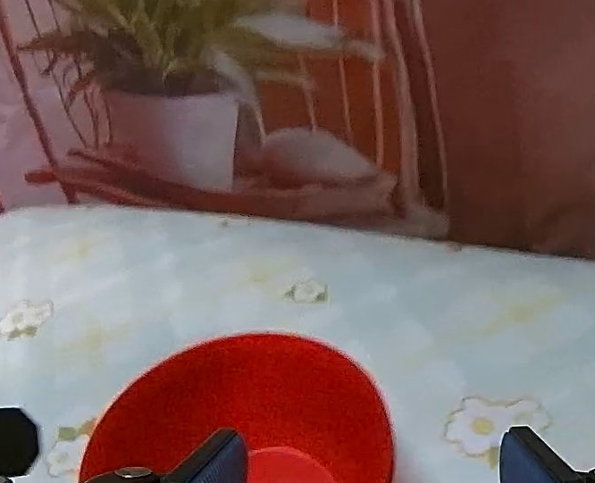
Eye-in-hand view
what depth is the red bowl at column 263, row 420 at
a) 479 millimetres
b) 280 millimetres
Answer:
b) 280 millimetres
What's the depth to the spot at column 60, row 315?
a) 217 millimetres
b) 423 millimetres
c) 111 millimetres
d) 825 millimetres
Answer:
b) 423 millimetres
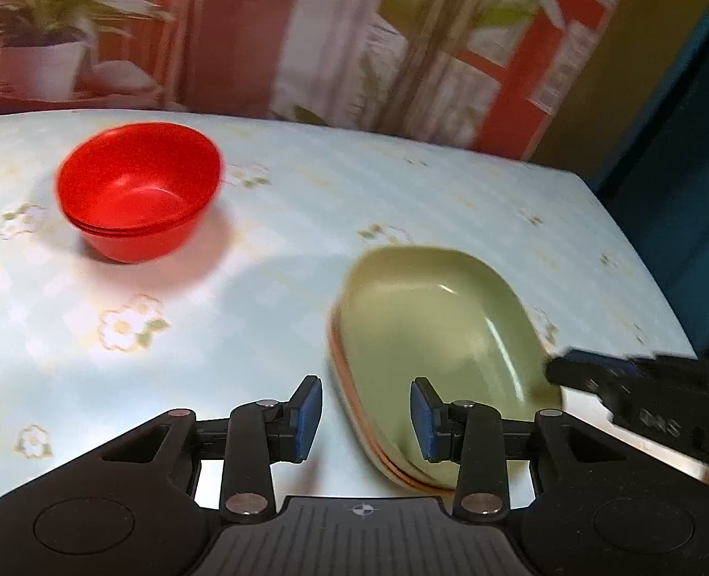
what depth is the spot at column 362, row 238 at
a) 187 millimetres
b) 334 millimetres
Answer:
b) 334 millimetres
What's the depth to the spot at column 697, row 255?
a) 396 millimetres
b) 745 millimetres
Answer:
a) 396 millimetres
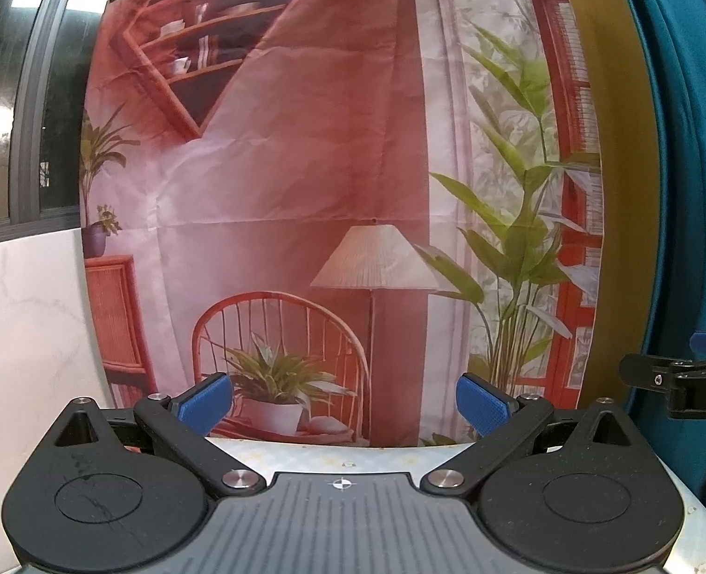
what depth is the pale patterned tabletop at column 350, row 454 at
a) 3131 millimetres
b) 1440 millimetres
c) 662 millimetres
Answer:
c) 662 millimetres
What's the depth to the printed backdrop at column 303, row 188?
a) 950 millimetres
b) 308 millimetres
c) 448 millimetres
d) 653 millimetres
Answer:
d) 653 millimetres
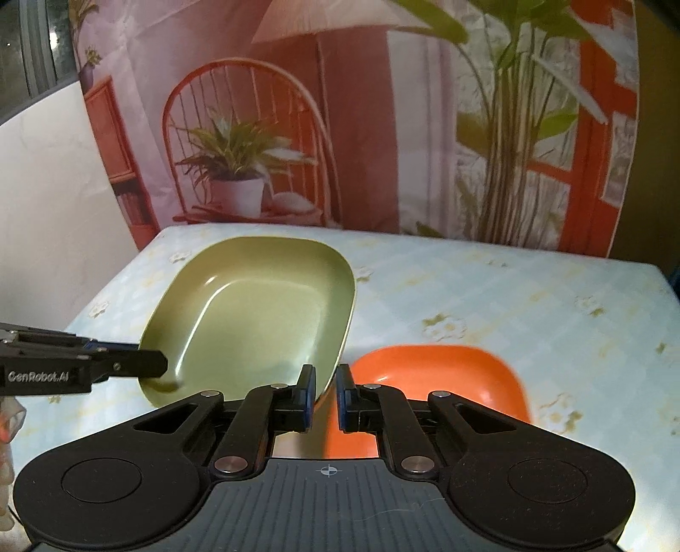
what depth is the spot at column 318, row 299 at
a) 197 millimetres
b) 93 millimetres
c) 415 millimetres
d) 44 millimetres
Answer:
a) 197 millimetres
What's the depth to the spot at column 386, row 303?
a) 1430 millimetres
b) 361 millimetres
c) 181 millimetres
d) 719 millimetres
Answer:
b) 361 millimetres
